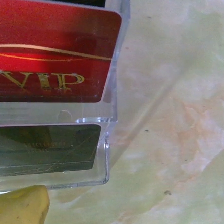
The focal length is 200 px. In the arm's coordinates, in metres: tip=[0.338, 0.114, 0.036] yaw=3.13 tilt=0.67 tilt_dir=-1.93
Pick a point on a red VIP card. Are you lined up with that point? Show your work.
Red VIP card: pixel (41, 60)
Spot straight below the gripper: (125, 184)
Offset right in the image ≈ -0.038 m
Offset up in the image ≈ 0.047 m
Image right, in the arm's axes = (cos(yaw), sin(yaw)) = (cos(3.13), sin(3.13)) = (-1.000, 0.012)
Image up, in the arm's axes = (-sin(yaw), cos(yaw)) = (-0.012, -1.000)
Move = offset right × image right + offset up × image up = -0.038 × (-1.000, 0.012) + 0.047 × (-0.012, -1.000) = (0.037, -0.047) m
New position = tip + move = (0.338, 0.114) + (0.037, -0.047) = (0.375, 0.067) m
Length of the move = √(0.037² + (-0.047)²) = 0.060 m
Lined up (within 0.02 m)? 0.060 ≥ 0.02, so no
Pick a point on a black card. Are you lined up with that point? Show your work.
Black card: pixel (33, 145)
Spot straight below the gripper: (125, 184)
Offset right in the image ≈ -0.043 m
Offset up in the image ≈ 0.022 m
Image right, in the arm's axes = (cos(yaw), sin(yaw)) = (cos(3.13), sin(3.13)) = (-1.000, 0.012)
Image up, in the arm's axes = (-sin(yaw), cos(yaw)) = (-0.012, -1.000)
Move = offset right × image right + offset up × image up = -0.043 × (-1.000, 0.012) + 0.022 × (-0.012, -1.000) = (0.043, -0.023) m
New position = tip + move = (0.338, 0.114) + (0.043, -0.023) = (0.381, 0.091) m
Length of the move = √(0.043² + (-0.023)²) = 0.049 m
Lined up (within 0.02 m)? 0.049 ≥ 0.02, so no
